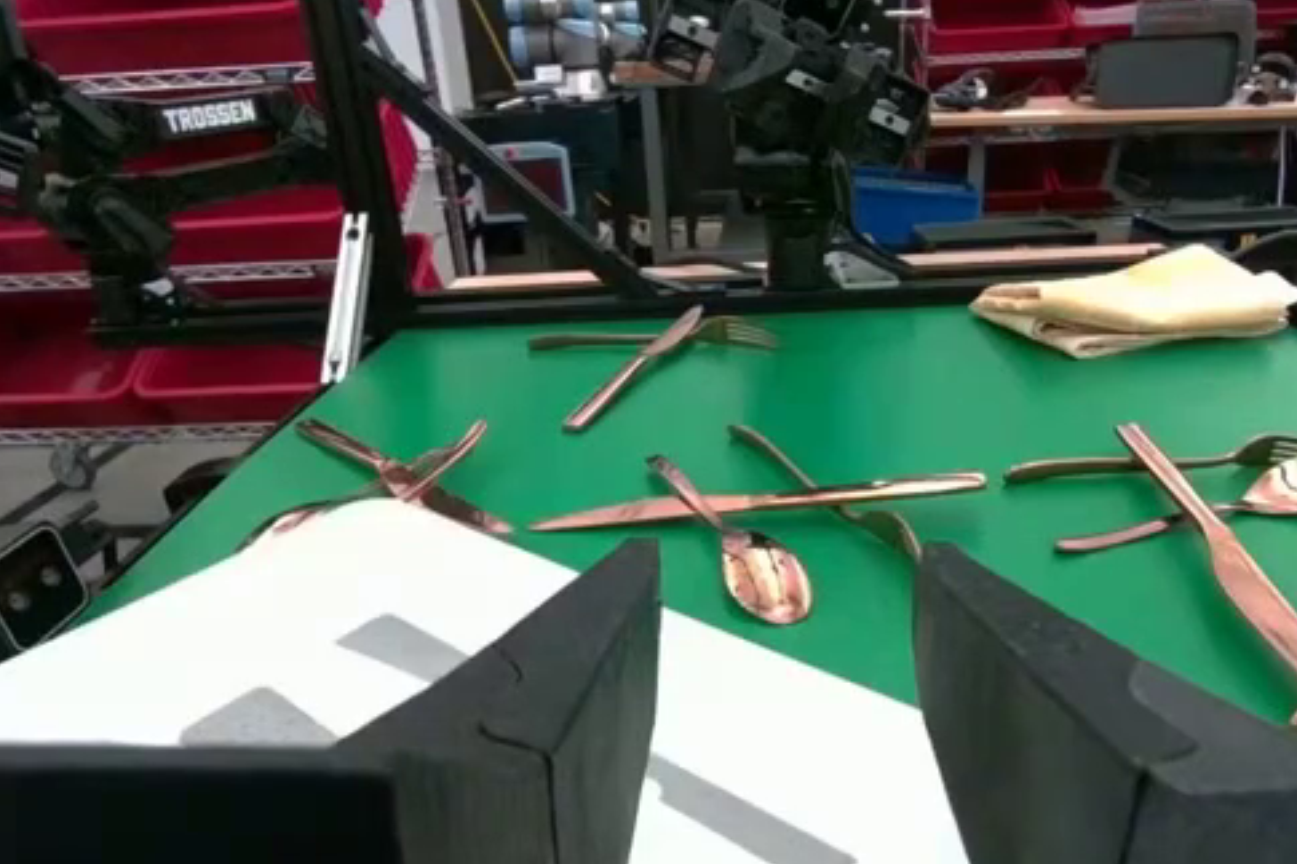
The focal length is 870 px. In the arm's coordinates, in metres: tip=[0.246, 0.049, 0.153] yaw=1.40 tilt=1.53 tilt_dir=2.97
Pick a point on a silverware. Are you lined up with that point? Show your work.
Silverware: pixel (1250, 589)
Spot straight below the gripper: below the image
Gap right in the image ~ 0.191 m
Gap up in the image ~ 0.196 m
Image right, in the arm's axes = (cos(yaw), sin(yaw)) = (cos(1.40), sin(1.40)) = (0.170, 0.985)
Image up, in the arm's axes = (-sin(yaw), cos(yaw)) = (-0.985, 0.170)
Move = gap right * image right + gap up * image up = 0.191 * (0.170, 0.985) + 0.196 * (-0.985, 0.170) = (-0.161, 0.221) m
New position = tip + move = (0.246, 0.049) + (-0.161, 0.221) = (0.085, 0.270) m
Distance to move = sqrt((-0.161)**2 + 0.221**2) = 0.273 m
Lined up (within 0.02 m)? 0.273 >= 0.02, so no
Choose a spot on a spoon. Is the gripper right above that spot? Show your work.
Spoon: pixel (763, 565)
Spot straight below the gripper: below the image
Gap right in the image ~ -0.001 m
Gap up in the image ~ 0.235 m
Image right, in the arm's axes = (cos(yaw), sin(yaw)) = (cos(1.40), sin(1.40)) = (0.170, 0.985)
Image up, in the arm's axes = (-sin(yaw), cos(yaw)) = (-0.985, 0.170)
Move = gap right * image right + gap up * image up = -0.001 * (0.170, 0.985) + 0.235 * (-0.985, 0.170) = (-0.232, 0.039) m
New position = tip + move = (0.246, 0.049) + (-0.232, 0.039) = (0.014, 0.088) m
Distance to move = sqrt((-0.232)**2 + 0.039**2) = 0.235 m
Lined up (within 0.02 m)? 0.235 >= 0.02, so no
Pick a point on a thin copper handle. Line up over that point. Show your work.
Thin copper handle: pixel (661, 466)
Spot straight below the gripper: below the image
Gap right in the image ~ -0.050 m
Gap up in the image ~ 0.328 m
Image right, in the arm's axes = (cos(yaw), sin(yaw)) = (cos(1.40), sin(1.40)) = (0.170, 0.985)
Image up, in the arm's axes = (-sin(yaw), cos(yaw)) = (-0.985, 0.170)
Move = gap right * image right + gap up * image up = -0.050 * (0.170, 0.985) + 0.328 * (-0.985, 0.170) = (-0.332, 0.007) m
New position = tip + move = (0.246, 0.049) + (-0.332, 0.007) = (-0.086, 0.056) m
Distance to move = sqrt((-0.332)**2 + 0.007**2) = 0.332 m
Lined up to begin with (within 0.02 m)? 0.332 >= 0.02, so no
